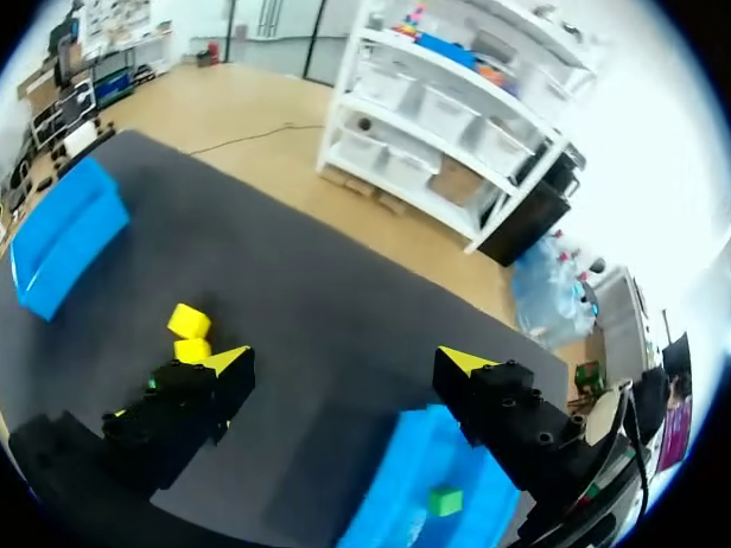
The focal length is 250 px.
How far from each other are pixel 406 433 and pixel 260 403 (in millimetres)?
146

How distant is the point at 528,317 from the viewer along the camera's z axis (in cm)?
124.1

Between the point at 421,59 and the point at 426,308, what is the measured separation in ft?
5.145

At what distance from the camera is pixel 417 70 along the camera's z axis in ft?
3.782

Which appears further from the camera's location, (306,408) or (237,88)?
(237,88)

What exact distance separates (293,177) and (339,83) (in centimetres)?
62.3

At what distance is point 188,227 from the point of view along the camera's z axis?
0.278 meters

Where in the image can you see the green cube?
(443, 501)

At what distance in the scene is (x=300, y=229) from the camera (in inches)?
13.15

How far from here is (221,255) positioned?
27.6cm

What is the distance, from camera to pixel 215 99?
1691 mm

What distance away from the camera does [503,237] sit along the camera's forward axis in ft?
4.620

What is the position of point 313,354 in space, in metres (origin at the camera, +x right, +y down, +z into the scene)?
(-0.054, 0.086, 0.256)

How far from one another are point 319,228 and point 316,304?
0.379ft

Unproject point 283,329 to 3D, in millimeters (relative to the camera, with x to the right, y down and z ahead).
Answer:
(-89, 61, 259)

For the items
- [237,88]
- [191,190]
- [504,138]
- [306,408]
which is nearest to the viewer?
[306,408]

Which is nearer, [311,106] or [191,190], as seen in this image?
[191,190]

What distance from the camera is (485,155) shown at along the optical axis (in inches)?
41.82
